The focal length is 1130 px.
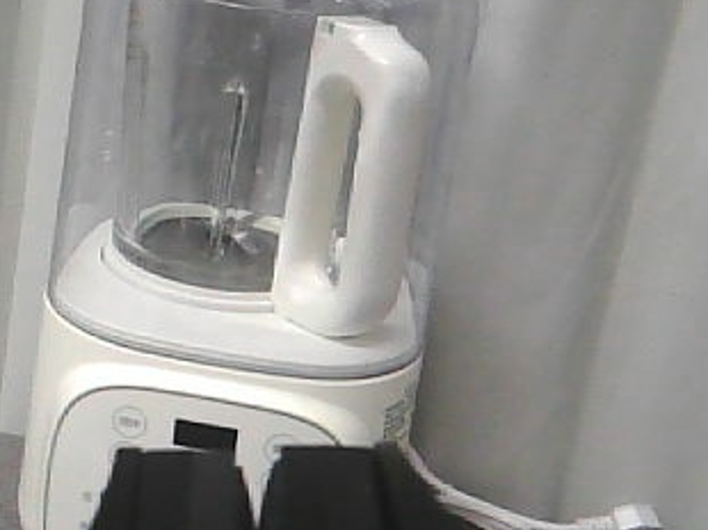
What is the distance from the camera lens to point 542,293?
2.336 ft

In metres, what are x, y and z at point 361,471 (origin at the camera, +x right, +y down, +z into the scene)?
(0.001, 0.019, 0.107)

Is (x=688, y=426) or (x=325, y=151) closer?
(x=325, y=151)

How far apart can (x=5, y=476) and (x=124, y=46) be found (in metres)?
0.301

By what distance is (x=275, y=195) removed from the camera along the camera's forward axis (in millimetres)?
580

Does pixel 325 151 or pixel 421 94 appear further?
pixel 325 151

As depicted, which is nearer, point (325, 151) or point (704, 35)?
point (325, 151)

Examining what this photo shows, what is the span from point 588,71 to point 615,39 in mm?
24

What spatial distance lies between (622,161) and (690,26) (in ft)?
0.284

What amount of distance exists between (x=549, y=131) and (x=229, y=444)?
0.283 meters

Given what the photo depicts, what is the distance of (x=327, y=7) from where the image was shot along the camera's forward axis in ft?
1.721

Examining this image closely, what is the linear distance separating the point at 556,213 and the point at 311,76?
0.739ft

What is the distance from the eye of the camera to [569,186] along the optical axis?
695 mm

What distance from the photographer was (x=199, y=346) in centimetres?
52.9

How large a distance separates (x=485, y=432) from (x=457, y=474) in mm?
34

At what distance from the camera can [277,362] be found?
1.736ft

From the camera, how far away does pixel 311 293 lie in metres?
0.562

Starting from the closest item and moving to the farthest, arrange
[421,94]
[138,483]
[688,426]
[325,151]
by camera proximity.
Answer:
1. [138,483]
2. [421,94]
3. [325,151]
4. [688,426]

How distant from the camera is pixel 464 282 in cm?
70.8

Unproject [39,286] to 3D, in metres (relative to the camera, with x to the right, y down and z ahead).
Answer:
(-0.200, 0.014, 0.709)

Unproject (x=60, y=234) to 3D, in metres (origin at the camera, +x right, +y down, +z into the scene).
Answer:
(-0.161, -0.017, 0.610)

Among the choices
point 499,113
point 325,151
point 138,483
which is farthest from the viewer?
point 499,113

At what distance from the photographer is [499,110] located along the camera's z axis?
26.51 inches
